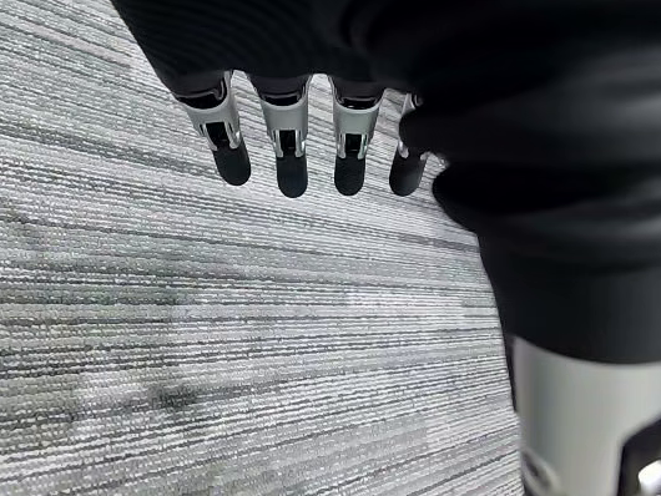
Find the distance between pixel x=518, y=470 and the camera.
roughly 51cm
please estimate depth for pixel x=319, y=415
roughly 35cm
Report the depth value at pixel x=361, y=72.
roughly 9cm
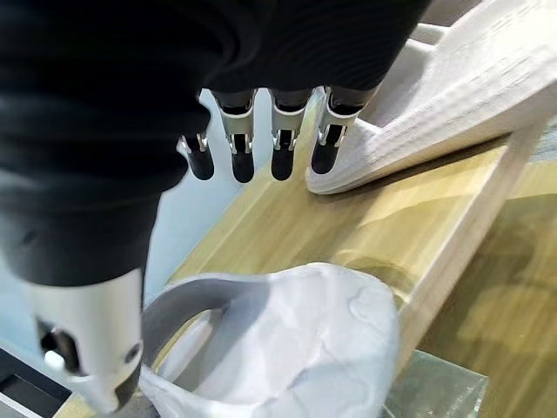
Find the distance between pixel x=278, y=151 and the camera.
roughly 16cm
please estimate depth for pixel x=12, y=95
roughly 4cm
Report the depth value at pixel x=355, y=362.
roughly 8cm
